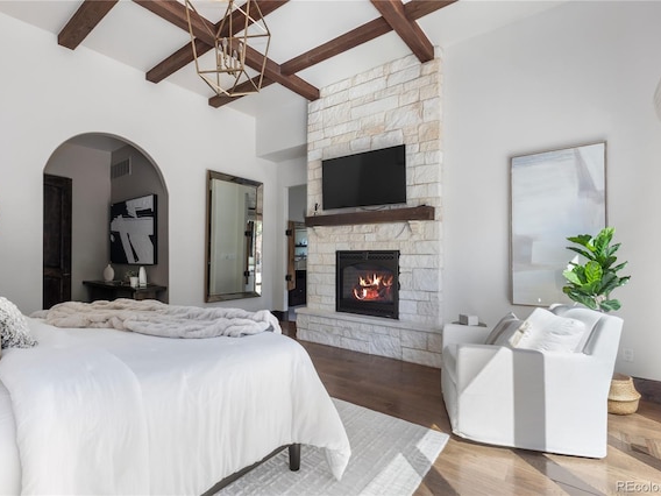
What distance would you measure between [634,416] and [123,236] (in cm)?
615

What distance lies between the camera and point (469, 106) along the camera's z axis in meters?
3.73

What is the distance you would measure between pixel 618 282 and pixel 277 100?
14.4 ft

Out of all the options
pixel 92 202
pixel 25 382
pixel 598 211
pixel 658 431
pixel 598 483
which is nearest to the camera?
pixel 25 382

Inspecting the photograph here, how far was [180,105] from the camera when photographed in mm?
4495

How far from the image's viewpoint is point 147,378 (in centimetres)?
120

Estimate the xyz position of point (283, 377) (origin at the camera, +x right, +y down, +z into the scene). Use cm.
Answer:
(-22, 60, 162)

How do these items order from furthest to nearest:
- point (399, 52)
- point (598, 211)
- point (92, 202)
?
point (92, 202), point (399, 52), point (598, 211)

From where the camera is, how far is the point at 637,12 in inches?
114

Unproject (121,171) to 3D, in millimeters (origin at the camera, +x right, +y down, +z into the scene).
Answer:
(-3350, -1219, 5541)

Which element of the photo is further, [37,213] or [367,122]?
[367,122]

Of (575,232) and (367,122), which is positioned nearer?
(575,232)

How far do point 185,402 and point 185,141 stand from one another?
4.08 m

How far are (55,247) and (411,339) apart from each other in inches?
205

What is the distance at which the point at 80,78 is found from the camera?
140 inches

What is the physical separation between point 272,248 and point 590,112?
174 inches

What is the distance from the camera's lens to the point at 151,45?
11.8ft

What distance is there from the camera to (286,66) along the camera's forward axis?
402 cm

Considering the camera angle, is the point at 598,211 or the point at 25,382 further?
the point at 598,211

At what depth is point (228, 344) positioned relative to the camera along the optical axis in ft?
5.29

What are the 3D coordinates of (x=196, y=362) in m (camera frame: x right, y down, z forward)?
(-0.53, 0.45, 1.36)

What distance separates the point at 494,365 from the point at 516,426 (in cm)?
35

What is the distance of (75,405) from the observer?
39.0 inches
